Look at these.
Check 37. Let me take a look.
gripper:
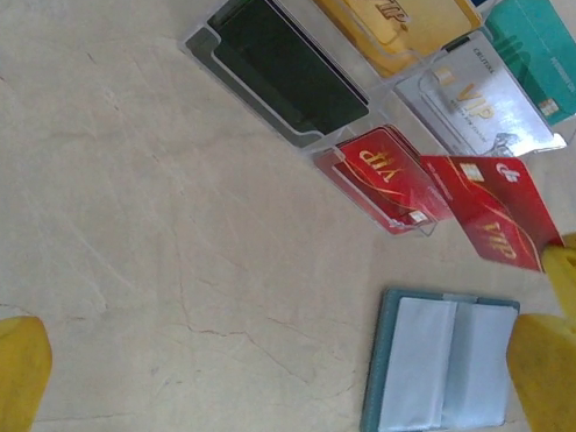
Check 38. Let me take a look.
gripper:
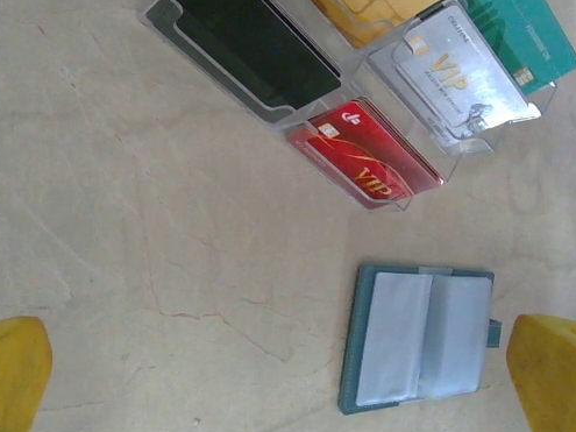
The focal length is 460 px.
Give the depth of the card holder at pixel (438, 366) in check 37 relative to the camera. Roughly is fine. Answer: The camera depth at the card holder at pixel (438, 366) in check 37 is 337mm.
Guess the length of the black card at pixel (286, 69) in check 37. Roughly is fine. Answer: The span of the black card at pixel (286, 69) in check 37 along its longest direction is 91mm.
